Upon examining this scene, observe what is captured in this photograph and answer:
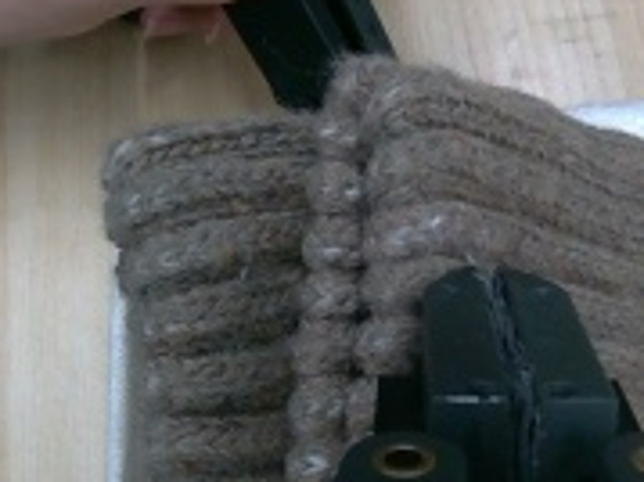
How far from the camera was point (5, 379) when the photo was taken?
27.1 cm

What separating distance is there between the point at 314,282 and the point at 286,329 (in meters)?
0.011

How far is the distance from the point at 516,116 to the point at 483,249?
0.93 inches

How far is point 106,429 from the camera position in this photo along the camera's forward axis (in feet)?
0.856

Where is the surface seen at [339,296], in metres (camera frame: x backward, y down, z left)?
(-0.109, 0.008, -0.003)

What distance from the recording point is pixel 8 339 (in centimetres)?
27.5

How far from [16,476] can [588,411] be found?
233 mm

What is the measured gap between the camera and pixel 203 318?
0.116m

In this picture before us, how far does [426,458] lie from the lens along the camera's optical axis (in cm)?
7.0

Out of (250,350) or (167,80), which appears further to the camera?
(167,80)

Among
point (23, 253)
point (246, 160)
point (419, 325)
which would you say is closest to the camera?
point (419, 325)

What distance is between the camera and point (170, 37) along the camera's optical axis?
0.988ft

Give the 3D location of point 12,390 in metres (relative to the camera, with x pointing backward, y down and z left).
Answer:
(-0.270, 0.050, 0.101)

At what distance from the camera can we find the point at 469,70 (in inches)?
11.16

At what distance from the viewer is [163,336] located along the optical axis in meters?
0.126

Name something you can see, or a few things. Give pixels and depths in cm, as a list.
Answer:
- ribbed wool (383, 267): 10.5 cm

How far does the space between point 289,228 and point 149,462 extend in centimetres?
3.9

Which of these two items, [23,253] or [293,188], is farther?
[23,253]
